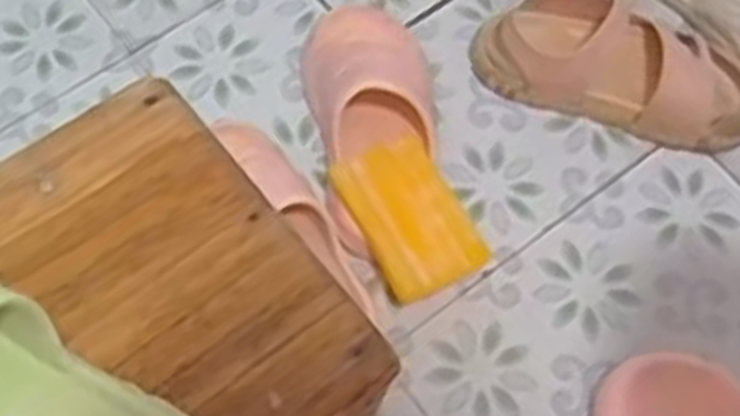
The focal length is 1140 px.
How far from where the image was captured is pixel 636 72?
2.971 ft

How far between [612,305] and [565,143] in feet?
0.433

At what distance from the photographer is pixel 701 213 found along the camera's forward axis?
90.4 cm

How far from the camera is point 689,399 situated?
78.3cm

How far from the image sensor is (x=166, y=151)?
1.875 ft

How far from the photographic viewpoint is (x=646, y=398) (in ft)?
2.542

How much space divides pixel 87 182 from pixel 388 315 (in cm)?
31.0

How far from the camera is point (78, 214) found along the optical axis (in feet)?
1.826

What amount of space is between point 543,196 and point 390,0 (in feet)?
0.682

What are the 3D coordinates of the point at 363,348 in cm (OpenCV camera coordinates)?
(-0.3, 6.5, 53.7)

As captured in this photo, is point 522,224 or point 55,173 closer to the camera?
point 55,173

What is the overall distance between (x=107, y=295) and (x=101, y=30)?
1.334 ft

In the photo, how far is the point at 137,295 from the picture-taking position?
21.29 inches

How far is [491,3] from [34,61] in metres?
0.374

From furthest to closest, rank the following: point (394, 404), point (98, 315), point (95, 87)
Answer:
point (95, 87) → point (394, 404) → point (98, 315)

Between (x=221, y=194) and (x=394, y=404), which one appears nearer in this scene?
(x=221, y=194)

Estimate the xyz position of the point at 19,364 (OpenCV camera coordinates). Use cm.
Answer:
(-15.0, 6.7, 48.2)

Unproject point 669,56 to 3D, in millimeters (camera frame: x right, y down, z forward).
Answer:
(227, -116, 904)

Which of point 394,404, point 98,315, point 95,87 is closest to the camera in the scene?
point 98,315

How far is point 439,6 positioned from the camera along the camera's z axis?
0.947m

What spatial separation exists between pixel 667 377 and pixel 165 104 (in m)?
0.401

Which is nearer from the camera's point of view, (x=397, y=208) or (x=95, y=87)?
(x=397, y=208)

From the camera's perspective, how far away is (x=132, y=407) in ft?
1.590
